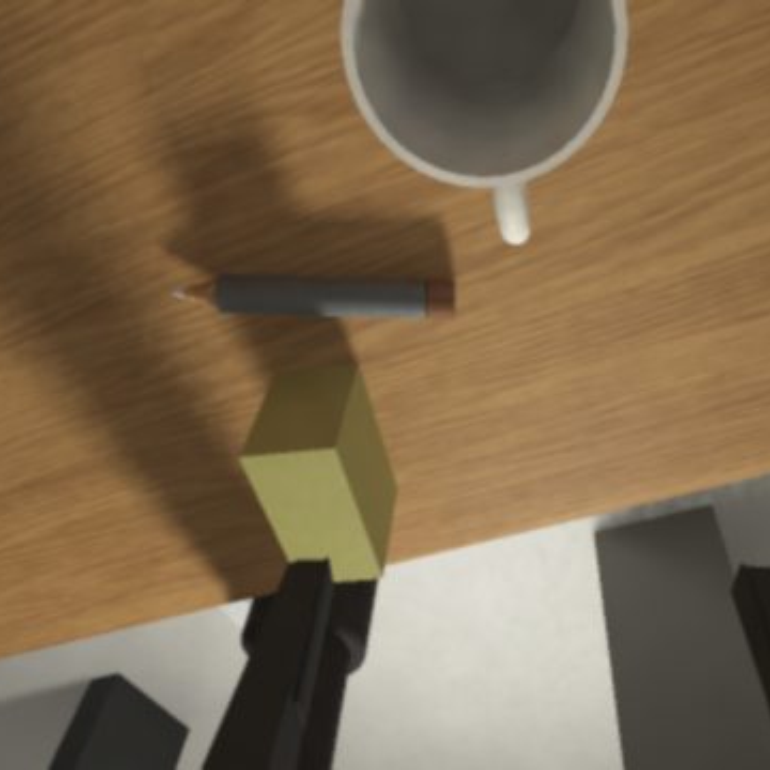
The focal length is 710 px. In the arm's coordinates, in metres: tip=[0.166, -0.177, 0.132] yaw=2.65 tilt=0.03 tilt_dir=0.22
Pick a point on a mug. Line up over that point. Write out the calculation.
Mug: pixel (484, 86)
Spot straight below the gripper: (519, 234)
Offset right in the picture ≈ -0.013 m
Offset up in the picture ≈ 0.027 m
Picture right, in the arm's axes = (cos(yaw), sin(yaw)) = (cos(2.65), sin(2.65)) = (-0.882, 0.472)
Picture up, in the arm's axes = (-sin(yaw), cos(yaw)) = (-0.472, -0.882)
Move = offset right * picture right + offset up * picture up = -0.013 * (-0.882, 0.472) + 0.027 * (-0.472, -0.882) = (-0.001, -0.030) m
New position = tip + move = (0.166, -0.177) + (-0.001, -0.030) = (0.165, -0.207) m
Length of the move = sqrt((-0.001)^2 + (-0.030)^2) = 0.030 m
Lined up before moving (within 0.02 m)? 0.030 >= 0.02, so no
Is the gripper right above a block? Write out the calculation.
Block: pixel (324, 471)
Spot straight below the gripper: (519, 234)
Offset right in the picture ≈ -0.086 m
Offset up in the picture ≈ -0.130 m
Picture right, in the arm's axes = (cos(yaw), sin(yaw)) = (cos(2.65), sin(2.65)) = (-0.882, 0.472)
Picture up, in the arm's axes = (-sin(yaw), cos(yaw)) = (-0.472, -0.882)
Move = offset right * picture right + offset up * picture up = -0.086 * (-0.882, 0.472) + (-0.130) * (-0.472, -0.882) = (0.137, 0.074) m
New position = tip + move = (0.166, -0.177) + (0.137, 0.074) = (0.303, -0.103) m
Length of the move = sqrt(0.137^2 + 0.074^2) = 0.156 m
Lined up (within 0.02 m)? 0.156 >= 0.02, so no
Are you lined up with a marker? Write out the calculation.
Marker: pixel (326, 296)
Spot straight below the gripper: (519, 234)
Offset right in the picture ≈ -0.086 m
Offset up in the picture ≈ -0.064 m
Picture right, in the arm's axes = (cos(yaw), sin(yaw)) = (cos(2.65), sin(2.65)) = (-0.882, 0.472)
Picture up, in the arm's axes = (-sin(yaw), cos(yaw)) = (-0.472, -0.882)
Move = offset right * picture right + offset up * picture up = -0.086 * (-0.882, 0.472) + (-0.064) * (-0.472, -0.882) = (0.106, 0.016) m
New position = tip + move = (0.166, -0.177) + (0.106, 0.016) = (0.272, -0.161) m
Length of the move = sqrt(0.106^2 + 0.016^2) = 0.107 m
Lined up (within 0.02 m)? 0.107 >= 0.02, so no
